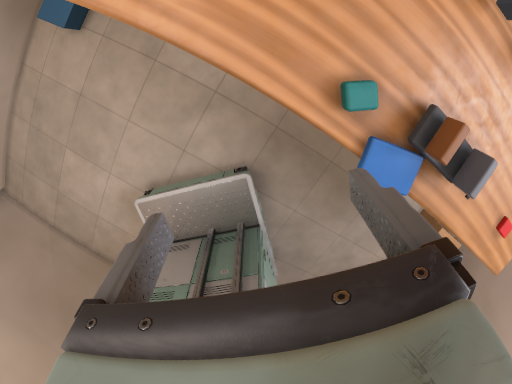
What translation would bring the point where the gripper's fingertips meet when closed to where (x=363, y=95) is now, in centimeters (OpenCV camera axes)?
(17.4, -16.5, 23.2)

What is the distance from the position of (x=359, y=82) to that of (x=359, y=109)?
0.147 ft

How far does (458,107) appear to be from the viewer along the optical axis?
16.37 inches

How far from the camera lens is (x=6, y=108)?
3.343 feet

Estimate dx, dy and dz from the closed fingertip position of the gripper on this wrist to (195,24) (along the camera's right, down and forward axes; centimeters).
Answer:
(-9.9, -28.2, 21.3)

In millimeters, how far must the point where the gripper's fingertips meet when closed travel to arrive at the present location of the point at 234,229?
1090

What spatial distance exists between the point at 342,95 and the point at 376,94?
5.8cm

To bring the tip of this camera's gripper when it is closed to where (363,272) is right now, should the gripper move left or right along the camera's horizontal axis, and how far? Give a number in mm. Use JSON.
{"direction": "right", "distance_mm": 27}

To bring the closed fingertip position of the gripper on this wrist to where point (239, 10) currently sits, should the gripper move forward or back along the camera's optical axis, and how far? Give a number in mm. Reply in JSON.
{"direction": "forward", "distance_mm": 204}

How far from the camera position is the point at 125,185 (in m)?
1.30

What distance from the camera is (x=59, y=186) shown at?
4.277 feet

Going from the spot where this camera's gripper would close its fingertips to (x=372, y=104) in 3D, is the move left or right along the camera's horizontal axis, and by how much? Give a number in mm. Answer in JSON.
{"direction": "right", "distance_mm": 192}

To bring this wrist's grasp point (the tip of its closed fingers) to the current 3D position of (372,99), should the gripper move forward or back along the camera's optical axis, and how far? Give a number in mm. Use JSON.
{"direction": "forward", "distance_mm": 235}

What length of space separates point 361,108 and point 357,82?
4.3cm

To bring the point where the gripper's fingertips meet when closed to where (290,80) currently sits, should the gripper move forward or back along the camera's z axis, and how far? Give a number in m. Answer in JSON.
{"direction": "forward", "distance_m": 0.257}

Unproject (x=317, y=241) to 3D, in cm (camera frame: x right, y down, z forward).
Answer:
(35.1, 28.2, 146.4)

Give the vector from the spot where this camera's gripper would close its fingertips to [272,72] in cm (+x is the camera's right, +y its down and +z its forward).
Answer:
(2.7, -20.4, 25.1)

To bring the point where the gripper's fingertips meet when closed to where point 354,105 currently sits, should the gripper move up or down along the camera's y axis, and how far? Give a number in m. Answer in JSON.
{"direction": "up", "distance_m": 0.148}

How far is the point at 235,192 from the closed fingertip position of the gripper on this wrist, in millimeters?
998

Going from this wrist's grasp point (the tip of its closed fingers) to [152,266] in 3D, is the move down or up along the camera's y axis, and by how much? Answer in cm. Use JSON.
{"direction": "down", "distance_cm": 3.0}
